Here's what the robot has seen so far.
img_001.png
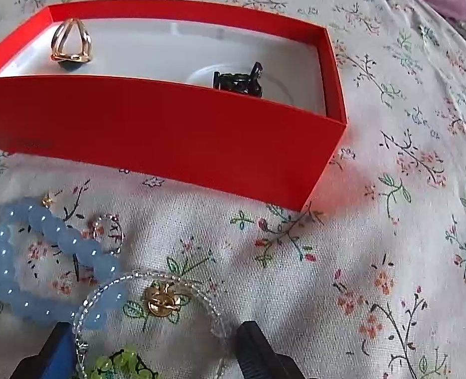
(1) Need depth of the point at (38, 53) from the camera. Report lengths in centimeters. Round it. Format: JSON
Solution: {"result_cm": 15}
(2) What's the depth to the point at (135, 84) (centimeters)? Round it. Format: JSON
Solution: {"result_cm": 11}
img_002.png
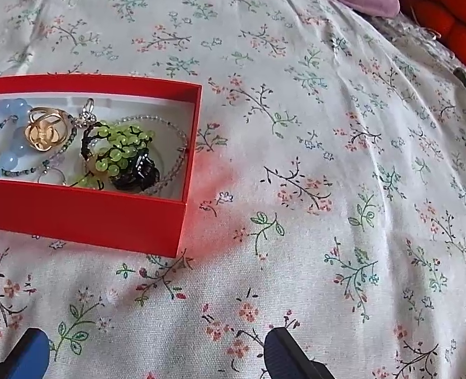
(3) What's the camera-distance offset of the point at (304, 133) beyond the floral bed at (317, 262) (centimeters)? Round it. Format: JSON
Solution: {"result_cm": 7}
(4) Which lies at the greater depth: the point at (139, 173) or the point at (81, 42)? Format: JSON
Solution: {"result": "point at (81, 42)"}
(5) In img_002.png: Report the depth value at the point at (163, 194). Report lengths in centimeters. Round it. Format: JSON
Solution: {"result_cm": 15}
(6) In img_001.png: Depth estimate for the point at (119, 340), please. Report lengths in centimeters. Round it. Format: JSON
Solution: {"result_cm": 10}
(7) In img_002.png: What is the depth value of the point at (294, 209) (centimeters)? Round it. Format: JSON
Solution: {"result_cm": 21}
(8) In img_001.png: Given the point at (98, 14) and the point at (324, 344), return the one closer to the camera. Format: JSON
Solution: {"result": "point at (324, 344)"}
